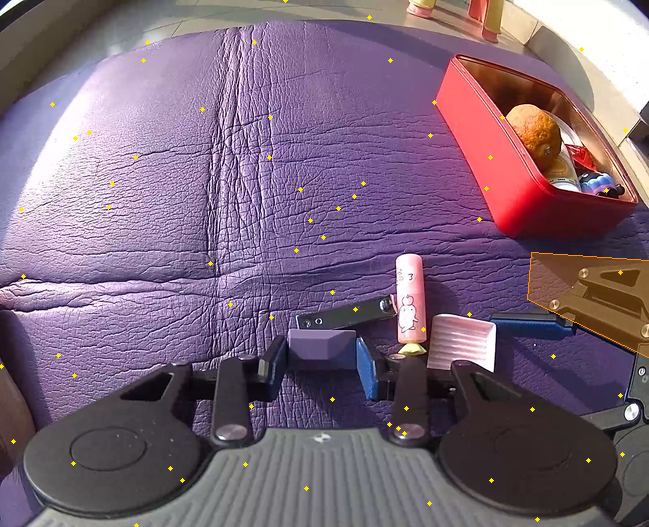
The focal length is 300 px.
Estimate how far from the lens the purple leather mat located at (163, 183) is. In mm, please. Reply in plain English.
The picture puts the purple leather mat located at (163, 183) at a depth of 217 millimetres.

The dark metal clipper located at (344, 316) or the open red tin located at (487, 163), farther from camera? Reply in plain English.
In this photo, of the dark metal clipper located at (344, 316) and the open red tin located at (487, 163), the more distant one is the open red tin.

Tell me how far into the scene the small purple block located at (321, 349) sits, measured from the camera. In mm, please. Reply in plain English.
The range from the camera to the small purple block located at (321, 349) is 149 millimetres.

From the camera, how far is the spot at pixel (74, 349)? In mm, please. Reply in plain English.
From the lens, the spot at pixel (74, 349) is about 157 millimetres away.

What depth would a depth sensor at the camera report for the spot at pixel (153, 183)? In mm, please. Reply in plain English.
From where the picture was taken, the spot at pixel (153, 183) is about 216 millimetres away.

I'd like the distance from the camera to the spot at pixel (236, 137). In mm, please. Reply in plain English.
The distance between the camera and the spot at pixel (236, 137) comes out to 240 millimetres.

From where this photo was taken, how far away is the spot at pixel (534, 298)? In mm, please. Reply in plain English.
The spot at pixel (534, 298) sits 189 millimetres from the camera.

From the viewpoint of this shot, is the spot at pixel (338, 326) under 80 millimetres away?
no

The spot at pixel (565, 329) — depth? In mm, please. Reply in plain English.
The distance between the camera and the spot at pixel (565, 329) comes out to 120 millimetres.

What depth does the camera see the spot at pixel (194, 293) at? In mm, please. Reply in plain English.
Measured from the camera, the spot at pixel (194, 293) is 183 millimetres away.

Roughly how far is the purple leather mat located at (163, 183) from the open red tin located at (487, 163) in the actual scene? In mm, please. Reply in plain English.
Going straight from the purple leather mat located at (163, 183) to the open red tin located at (487, 163) covers 267 millimetres.

